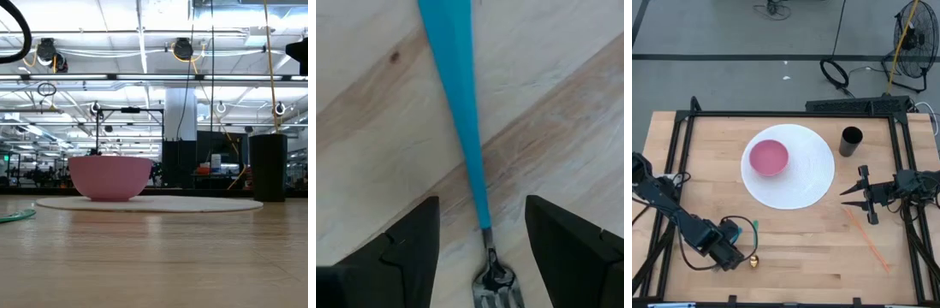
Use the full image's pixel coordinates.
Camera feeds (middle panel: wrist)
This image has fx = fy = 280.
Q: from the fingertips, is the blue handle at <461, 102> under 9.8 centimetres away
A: Yes.
